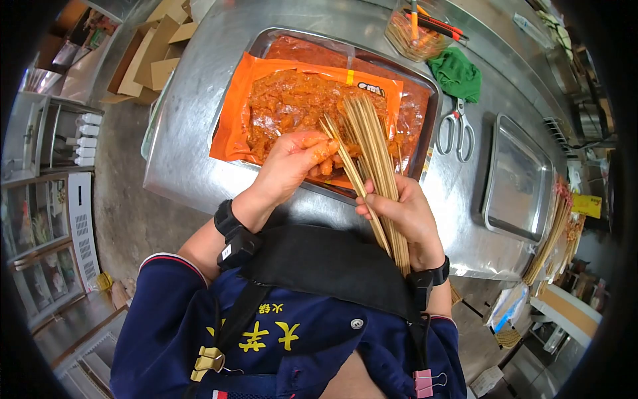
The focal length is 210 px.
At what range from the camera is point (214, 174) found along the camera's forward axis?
1.222 feet

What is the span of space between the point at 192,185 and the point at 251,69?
10.18 inches

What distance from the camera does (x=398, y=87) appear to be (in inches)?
12.08

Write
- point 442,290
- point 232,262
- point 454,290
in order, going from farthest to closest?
point 454,290 → point 442,290 → point 232,262

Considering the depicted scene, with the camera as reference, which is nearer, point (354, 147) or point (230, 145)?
point (354, 147)

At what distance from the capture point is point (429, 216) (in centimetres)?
22.5

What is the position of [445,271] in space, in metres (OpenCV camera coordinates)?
(0.197, 0.110, 0.242)

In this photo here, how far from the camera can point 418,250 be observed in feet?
0.823

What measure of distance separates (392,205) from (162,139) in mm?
482

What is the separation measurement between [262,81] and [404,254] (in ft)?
1.173

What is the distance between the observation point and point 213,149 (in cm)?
30.3

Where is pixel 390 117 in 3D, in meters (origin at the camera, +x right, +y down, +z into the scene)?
(0.137, -0.139, 0.319)

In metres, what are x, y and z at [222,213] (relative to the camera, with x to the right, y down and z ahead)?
(-0.115, 0.021, 0.247)

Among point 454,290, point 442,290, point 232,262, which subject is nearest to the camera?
point 232,262

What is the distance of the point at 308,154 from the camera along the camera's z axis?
0.236 metres

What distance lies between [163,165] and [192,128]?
0.377 ft

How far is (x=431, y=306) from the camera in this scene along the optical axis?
251 millimetres

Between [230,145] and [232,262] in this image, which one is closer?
[232,262]

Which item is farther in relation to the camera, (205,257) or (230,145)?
(230,145)

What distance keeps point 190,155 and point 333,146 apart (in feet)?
1.017

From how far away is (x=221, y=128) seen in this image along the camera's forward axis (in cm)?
30.7

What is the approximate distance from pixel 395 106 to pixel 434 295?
0.323 m

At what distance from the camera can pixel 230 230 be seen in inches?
9.80
